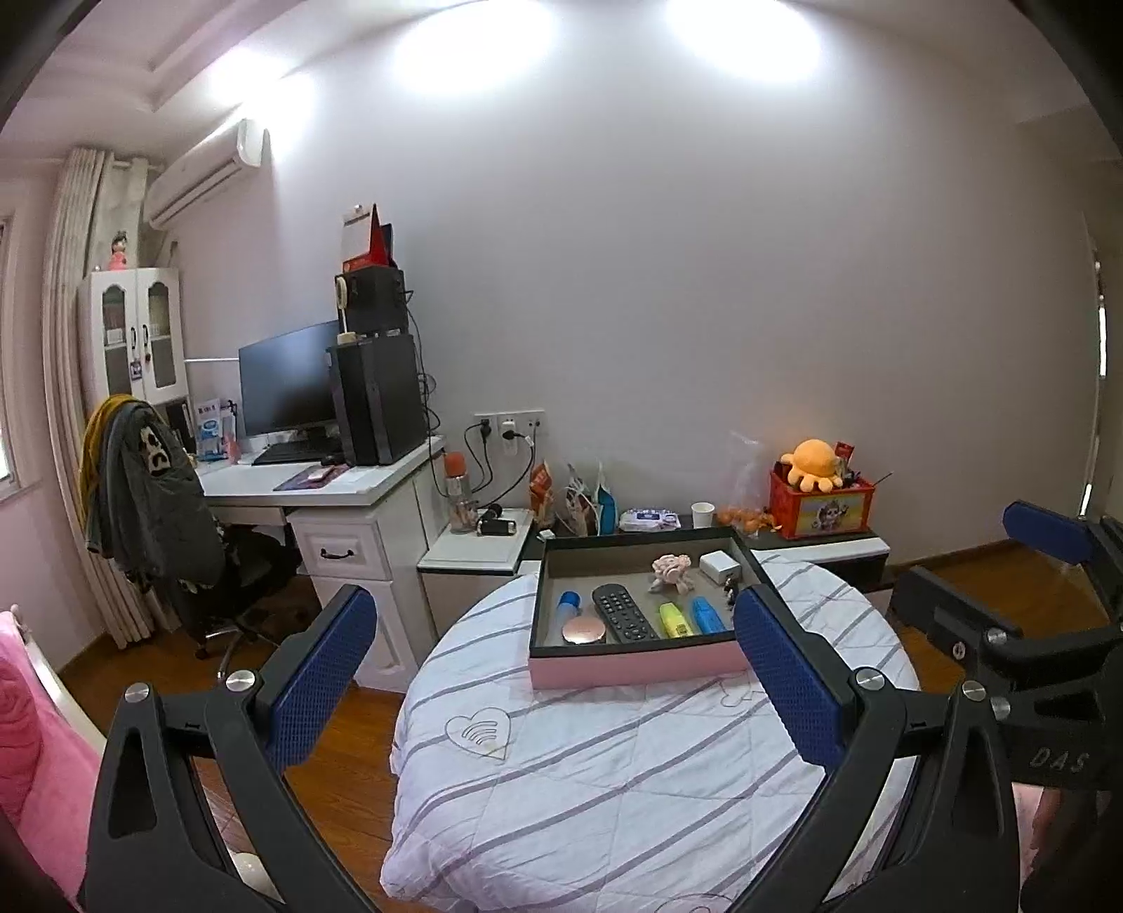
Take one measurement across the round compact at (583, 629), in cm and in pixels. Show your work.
Physical size ≈ 4.5 cm
Edges: (561, 629), (606, 629)
Size in pixels = 606 - 561 = 45 px
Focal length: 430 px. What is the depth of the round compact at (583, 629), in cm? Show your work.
Distance = focal length * physical size / size in pixels = 430 * 4.5 / 45 = 43.0 cm
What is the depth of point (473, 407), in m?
1.459
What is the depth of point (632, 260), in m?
1.246
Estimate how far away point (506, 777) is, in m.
0.299
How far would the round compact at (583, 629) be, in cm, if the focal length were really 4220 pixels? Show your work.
Distance = focal length * physical size / size in pixels = 4220 * 4.5 / 45 = 422.0 cm
